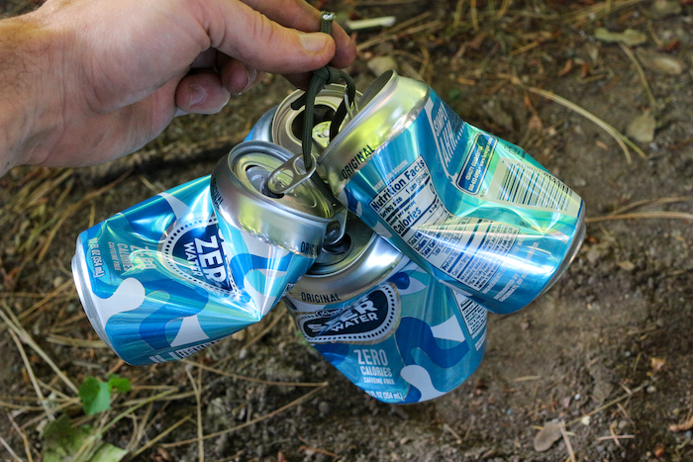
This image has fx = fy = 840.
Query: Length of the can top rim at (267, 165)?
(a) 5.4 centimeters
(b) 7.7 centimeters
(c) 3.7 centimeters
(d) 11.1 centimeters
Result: a
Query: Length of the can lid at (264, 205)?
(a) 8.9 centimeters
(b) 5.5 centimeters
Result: b
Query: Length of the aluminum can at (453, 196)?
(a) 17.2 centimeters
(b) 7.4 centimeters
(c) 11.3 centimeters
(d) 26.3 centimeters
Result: c
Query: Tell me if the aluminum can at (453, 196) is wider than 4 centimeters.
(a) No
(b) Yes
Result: b
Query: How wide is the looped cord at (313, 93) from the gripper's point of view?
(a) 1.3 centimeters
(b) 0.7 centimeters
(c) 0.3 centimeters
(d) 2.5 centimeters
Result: d
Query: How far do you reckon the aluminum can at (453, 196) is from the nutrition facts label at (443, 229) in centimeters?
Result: 1.7 centimeters.
